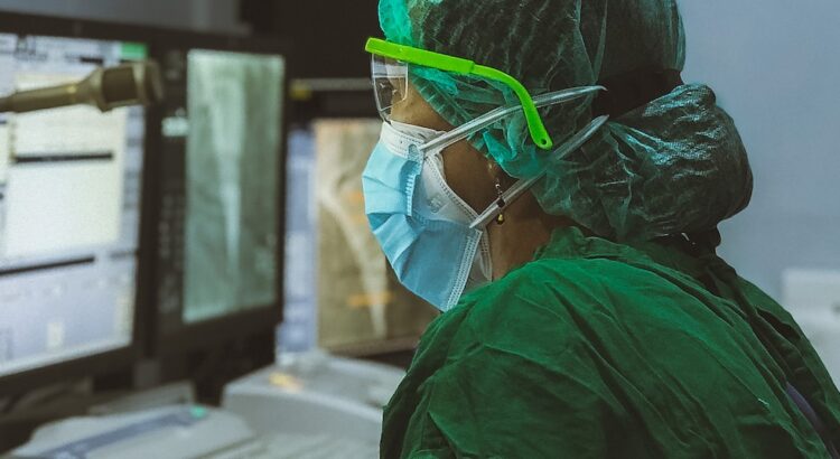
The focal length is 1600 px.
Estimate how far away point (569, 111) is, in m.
1.160
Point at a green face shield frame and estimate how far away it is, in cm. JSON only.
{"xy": [466, 69], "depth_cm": 115.0}
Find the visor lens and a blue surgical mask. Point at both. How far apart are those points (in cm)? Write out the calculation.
Visor lens: at (389, 83), depth ≈ 121.7 cm
Blue surgical mask: at (436, 209), depth ≈ 121.3 cm
Difference across the image ≈ 10.3 cm
Depth difference = 121.7 - 121.3 = 0.4 cm
Straight-line distance = sqrt(difference across the image^2 + depth difference^2) = sqrt(10.3^2 + 0.4^2) = 10.3 cm
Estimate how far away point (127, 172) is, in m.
1.568
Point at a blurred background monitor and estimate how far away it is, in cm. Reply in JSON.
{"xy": [218, 200], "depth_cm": 169.5}
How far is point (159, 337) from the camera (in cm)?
161.8
